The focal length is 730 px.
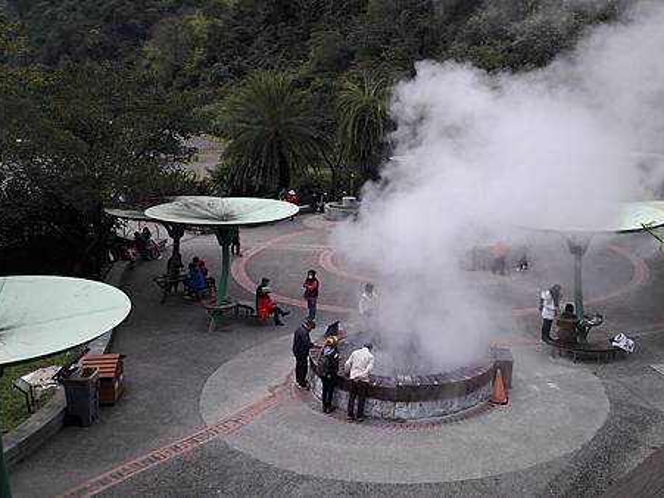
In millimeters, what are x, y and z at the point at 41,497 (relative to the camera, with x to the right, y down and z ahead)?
(-3575, 3062, 9188)

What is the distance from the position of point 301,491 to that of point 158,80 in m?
14.2

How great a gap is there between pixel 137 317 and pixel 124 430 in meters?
6.12

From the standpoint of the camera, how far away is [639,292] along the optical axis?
1892cm

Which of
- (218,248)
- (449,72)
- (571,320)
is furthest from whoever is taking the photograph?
(218,248)

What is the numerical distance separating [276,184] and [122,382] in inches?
718

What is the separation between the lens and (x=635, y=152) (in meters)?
21.2

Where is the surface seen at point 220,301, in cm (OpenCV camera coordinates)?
(-246, 115, 1624)

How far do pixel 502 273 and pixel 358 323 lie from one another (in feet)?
21.4

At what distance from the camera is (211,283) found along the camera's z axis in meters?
18.3

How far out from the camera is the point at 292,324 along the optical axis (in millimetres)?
16276

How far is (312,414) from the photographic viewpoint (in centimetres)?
1143

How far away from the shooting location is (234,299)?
1717 centimetres

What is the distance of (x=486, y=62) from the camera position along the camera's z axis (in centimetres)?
2759

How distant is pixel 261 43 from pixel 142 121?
166 feet

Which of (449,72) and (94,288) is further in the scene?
(449,72)

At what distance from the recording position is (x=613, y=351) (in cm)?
1374

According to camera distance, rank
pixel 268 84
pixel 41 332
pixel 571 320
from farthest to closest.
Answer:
pixel 268 84, pixel 571 320, pixel 41 332

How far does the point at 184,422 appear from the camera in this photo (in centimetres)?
1128

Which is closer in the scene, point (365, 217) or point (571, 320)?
point (571, 320)

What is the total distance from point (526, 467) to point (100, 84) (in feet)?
46.4

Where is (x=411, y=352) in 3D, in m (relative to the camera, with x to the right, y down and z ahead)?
(1.42, 1.85, 12.99)

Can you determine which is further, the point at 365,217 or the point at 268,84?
the point at 268,84
